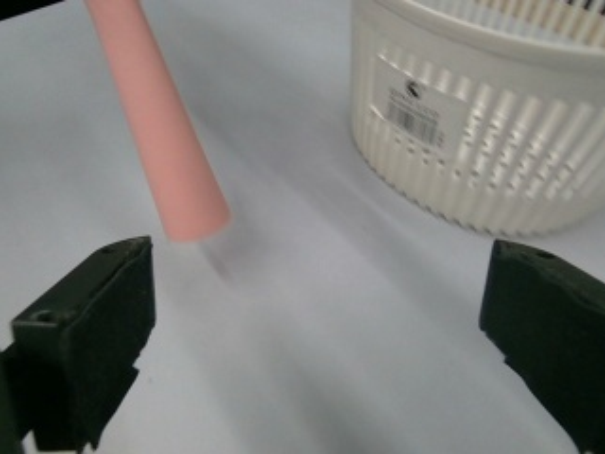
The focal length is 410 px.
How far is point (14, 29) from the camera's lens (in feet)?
1.252

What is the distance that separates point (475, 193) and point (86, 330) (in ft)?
0.574

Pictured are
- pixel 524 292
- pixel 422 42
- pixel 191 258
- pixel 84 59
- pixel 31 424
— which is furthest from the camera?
pixel 84 59

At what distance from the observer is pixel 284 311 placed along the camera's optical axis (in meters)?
0.191

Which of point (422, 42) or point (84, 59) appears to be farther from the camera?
point (84, 59)

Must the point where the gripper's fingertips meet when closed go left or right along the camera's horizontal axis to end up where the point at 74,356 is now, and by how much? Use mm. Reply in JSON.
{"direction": "left", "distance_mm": 36}

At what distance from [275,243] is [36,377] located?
15.8cm

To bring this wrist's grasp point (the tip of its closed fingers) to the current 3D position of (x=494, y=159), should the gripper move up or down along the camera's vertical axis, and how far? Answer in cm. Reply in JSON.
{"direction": "up", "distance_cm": 3.4}

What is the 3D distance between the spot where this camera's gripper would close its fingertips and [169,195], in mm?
80

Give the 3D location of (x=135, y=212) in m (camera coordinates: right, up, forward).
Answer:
(-0.096, 0.008, 0.230)

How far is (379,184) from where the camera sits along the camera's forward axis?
238 mm

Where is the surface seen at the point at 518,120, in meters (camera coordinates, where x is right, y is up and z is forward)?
(0.080, 0.040, 0.157)

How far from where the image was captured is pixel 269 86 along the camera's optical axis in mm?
303

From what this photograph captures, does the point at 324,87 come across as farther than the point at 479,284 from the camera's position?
Yes

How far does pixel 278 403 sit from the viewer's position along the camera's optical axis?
16.5cm

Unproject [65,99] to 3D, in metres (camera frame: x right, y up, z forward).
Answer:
(-0.183, 0.098, 0.304)

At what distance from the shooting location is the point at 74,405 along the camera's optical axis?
0.060 m

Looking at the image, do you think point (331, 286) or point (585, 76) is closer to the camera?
point (585, 76)

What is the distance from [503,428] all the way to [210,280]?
138 mm

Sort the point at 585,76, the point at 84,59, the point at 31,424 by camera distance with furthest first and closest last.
the point at 84,59, the point at 585,76, the point at 31,424

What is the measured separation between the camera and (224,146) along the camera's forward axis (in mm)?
263

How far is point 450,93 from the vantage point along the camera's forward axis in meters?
0.164

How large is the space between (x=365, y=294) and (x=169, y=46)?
0.281 metres

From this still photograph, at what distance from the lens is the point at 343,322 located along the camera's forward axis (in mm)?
187

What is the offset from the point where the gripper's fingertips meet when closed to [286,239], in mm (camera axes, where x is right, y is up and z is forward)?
(-11, 0, 103)

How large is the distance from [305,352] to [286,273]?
0.041 meters

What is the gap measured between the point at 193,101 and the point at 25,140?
0.120 metres
